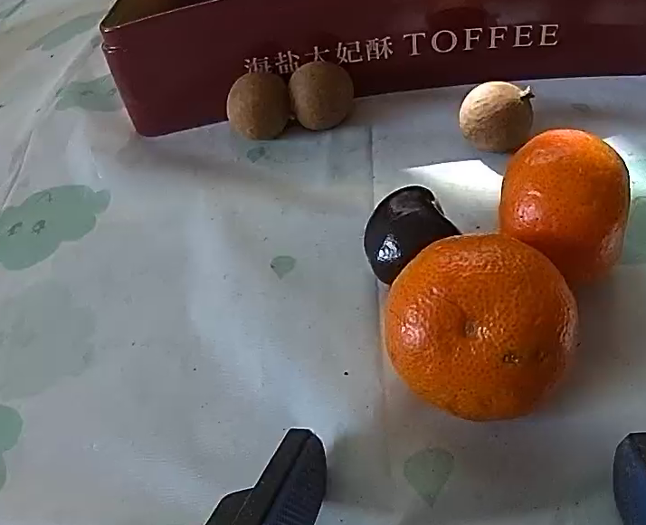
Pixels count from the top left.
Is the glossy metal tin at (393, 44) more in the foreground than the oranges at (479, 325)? No.
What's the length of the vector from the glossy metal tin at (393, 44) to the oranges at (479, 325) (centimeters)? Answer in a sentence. The vector from the glossy metal tin at (393, 44) to the oranges at (479, 325) has a length of 13.2 cm.
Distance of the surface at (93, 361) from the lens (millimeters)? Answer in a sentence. The estimated depth of the surface at (93, 361) from the camera is 158 mm.
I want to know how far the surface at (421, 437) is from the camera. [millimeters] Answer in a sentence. The range from the camera to the surface at (421, 437) is 123 mm.
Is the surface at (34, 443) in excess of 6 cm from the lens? Yes.
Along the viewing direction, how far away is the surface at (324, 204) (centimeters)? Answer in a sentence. The depth of the surface at (324, 204) is 17.8 cm.
